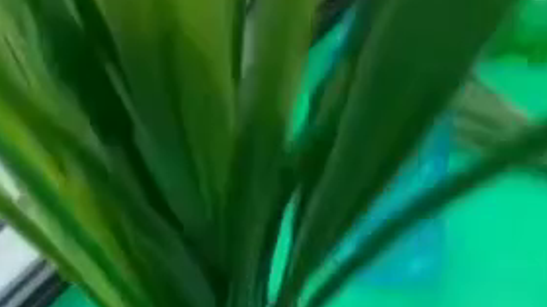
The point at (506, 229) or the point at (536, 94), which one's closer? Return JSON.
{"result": "point at (506, 229)"}
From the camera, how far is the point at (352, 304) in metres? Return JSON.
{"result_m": 0.319}
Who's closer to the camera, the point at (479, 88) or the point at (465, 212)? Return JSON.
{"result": "point at (465, 212)"}
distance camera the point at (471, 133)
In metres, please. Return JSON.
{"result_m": 0.405}
